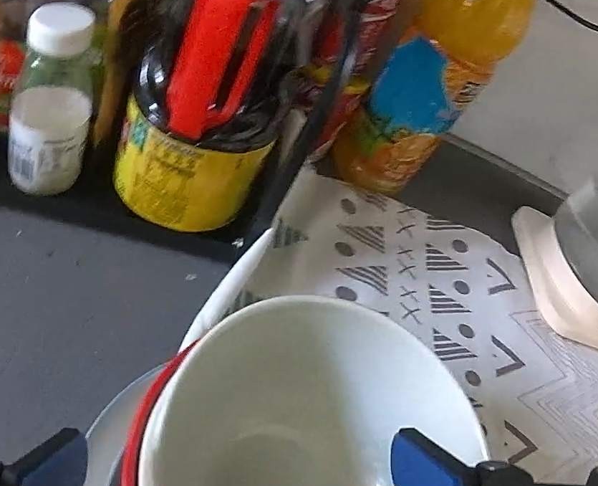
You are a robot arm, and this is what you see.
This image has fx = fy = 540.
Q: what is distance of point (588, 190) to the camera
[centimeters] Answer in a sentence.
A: That's 48.1 centimetres.
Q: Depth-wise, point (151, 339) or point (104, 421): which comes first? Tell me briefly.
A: Closer: point (104, 421)
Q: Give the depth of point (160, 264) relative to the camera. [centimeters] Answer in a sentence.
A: It's 35.8 centimetres away.
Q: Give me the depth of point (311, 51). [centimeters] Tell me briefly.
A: Estimated at 29.7 centimetres.
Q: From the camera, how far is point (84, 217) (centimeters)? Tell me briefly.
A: 34.0 centimetres from the camera.
